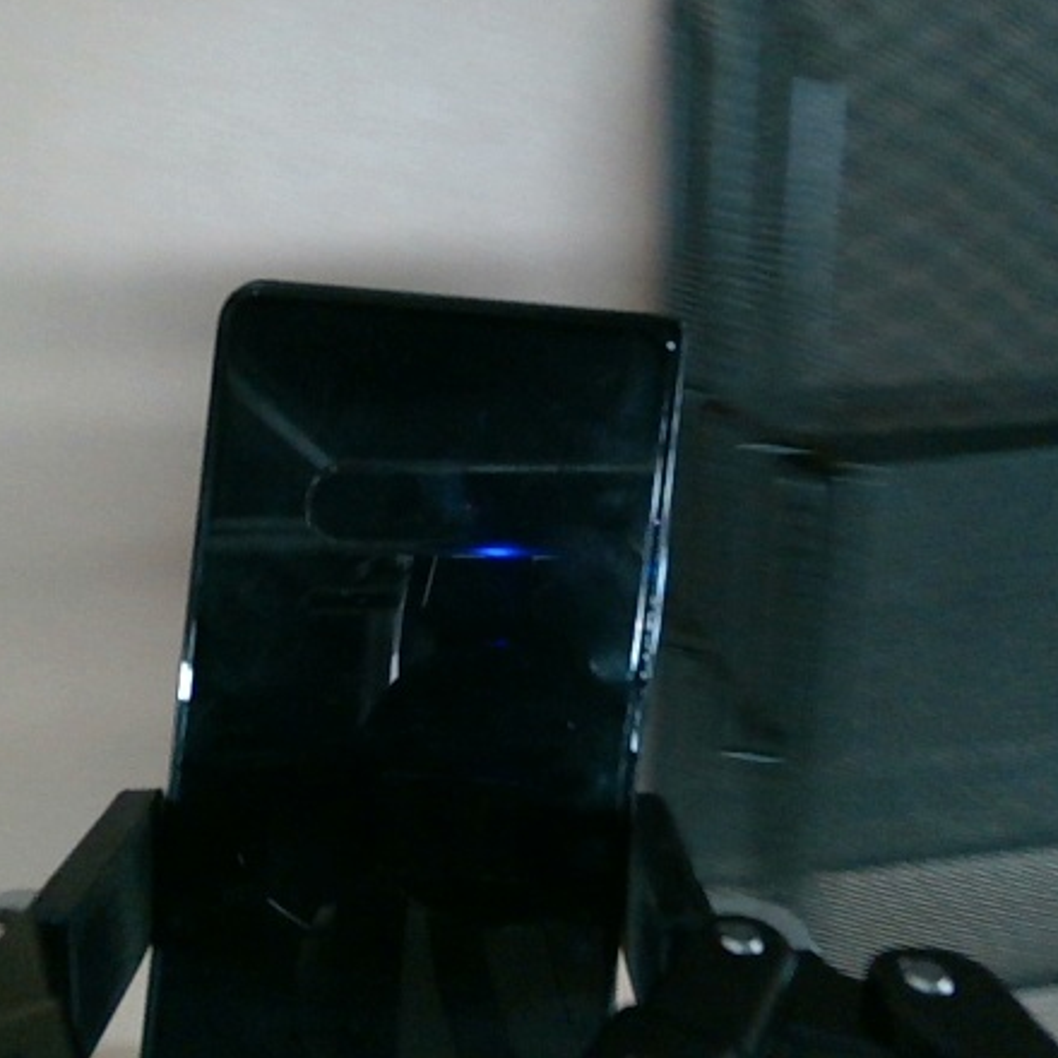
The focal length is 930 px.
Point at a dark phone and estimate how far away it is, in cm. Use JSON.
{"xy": [429, 578], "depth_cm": 14.2}
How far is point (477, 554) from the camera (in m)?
0.142
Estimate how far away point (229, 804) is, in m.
0.143
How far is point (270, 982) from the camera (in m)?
0.141
